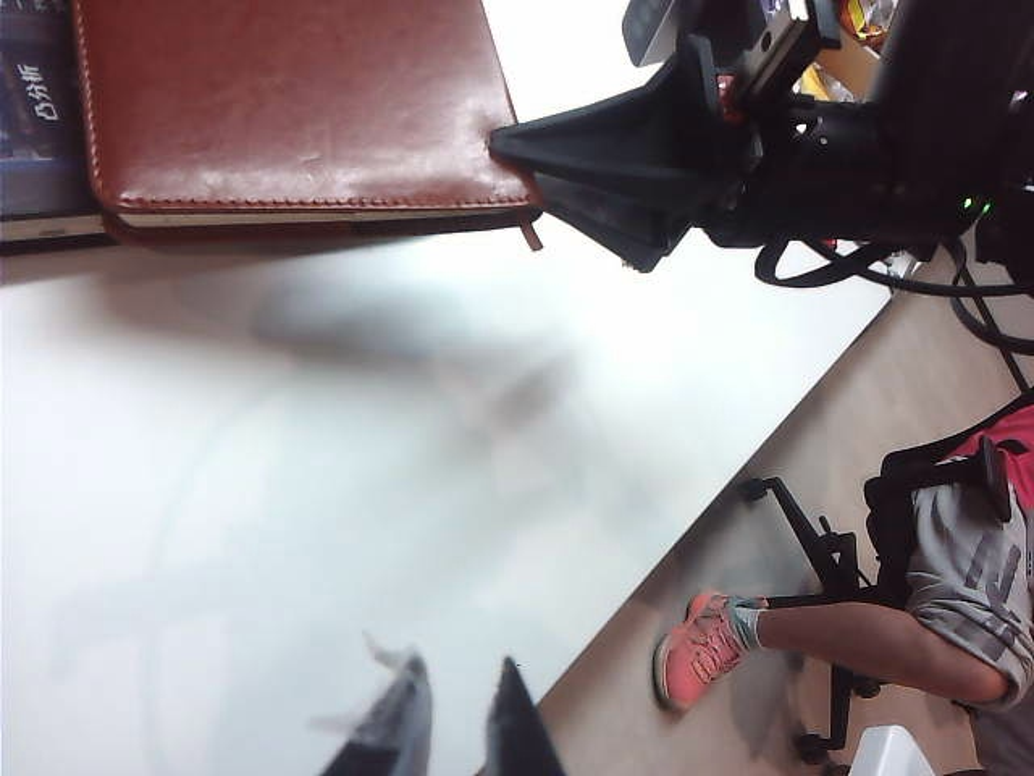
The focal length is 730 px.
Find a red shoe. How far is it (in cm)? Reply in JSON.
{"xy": [701, 647], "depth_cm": 144.6}
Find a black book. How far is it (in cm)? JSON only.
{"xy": [49, 206], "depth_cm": 22.6}
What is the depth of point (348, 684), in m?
0.262
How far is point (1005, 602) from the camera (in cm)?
122.7
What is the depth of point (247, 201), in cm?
24.4
